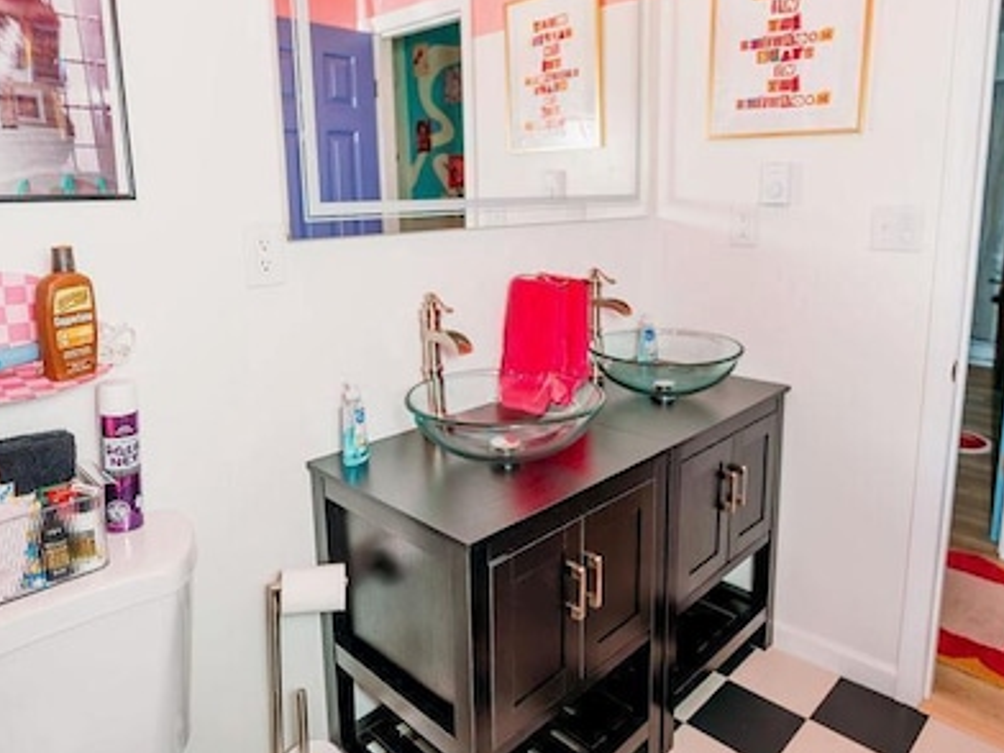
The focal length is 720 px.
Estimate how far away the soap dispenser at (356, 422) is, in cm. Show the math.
Edges: (353, 385), (355, 470)
Real size ≈ 16.9 cm
Size in pixels = √((355 - 353)² + (470 - 385)²) = 85 px
Distance = focal length × real size / size in pixels = 720 × 16.9 / 85 = 143.2 cm
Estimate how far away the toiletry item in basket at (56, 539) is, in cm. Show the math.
Edges: (50, 504), (58, 581)
Real size ≈ 10.7 cm
Size in pixels = √((58 - 50)² + (581 - 504)²) = 77 px
Distance = focal length × real size / size in pixels = 720 × 10.7 / 77 = 100.1 cm
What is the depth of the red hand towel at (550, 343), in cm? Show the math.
Edges: (551, 273), (540, 415)
Real size ≈ 33.7 cm
Size in pixels = √((551 - 540)² + (415 - 273)²) = 142 px
Distance = focal length × real size / size in pixels = 720 × 33.7 / 142 = 170.9 cm
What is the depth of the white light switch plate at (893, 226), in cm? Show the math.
Edges: (870, 228), (923, 228)
Real size ≈ 13.0 cm
Size in pixels = 923 - 870 = 53 px
Distance = focal length × real size / size in pixels = 720 × 13.0 / 53 = 176.6 cm
